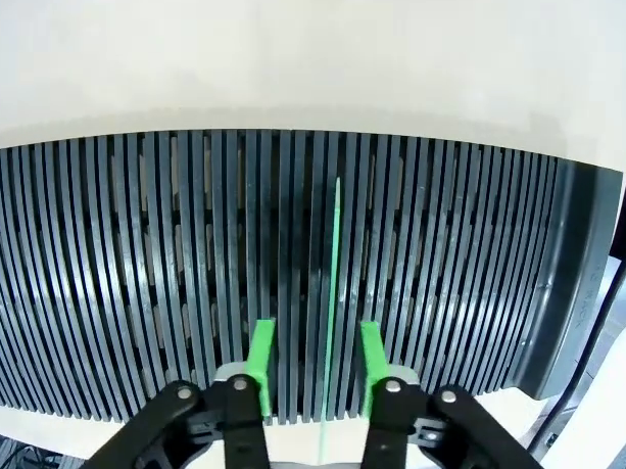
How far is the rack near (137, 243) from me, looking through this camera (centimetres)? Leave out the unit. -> 16.6
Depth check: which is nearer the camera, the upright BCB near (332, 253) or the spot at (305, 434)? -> upright BCB near (332, 253)
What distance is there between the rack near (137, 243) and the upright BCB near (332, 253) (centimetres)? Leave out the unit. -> 9.7
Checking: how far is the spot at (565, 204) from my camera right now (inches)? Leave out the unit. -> 8.0
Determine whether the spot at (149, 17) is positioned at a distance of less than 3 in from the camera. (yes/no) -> no
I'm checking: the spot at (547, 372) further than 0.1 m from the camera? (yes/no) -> yes
